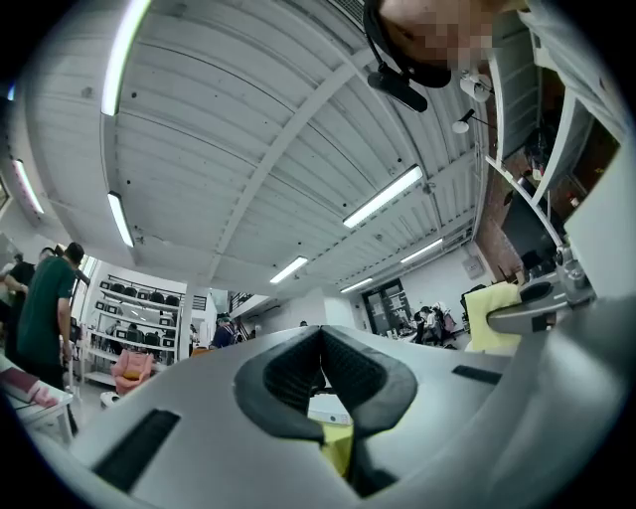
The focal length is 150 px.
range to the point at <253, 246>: 8.9 ft
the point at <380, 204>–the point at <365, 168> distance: 1.6 ft
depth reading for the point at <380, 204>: 5.8 ft
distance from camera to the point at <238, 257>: 9.3 ft
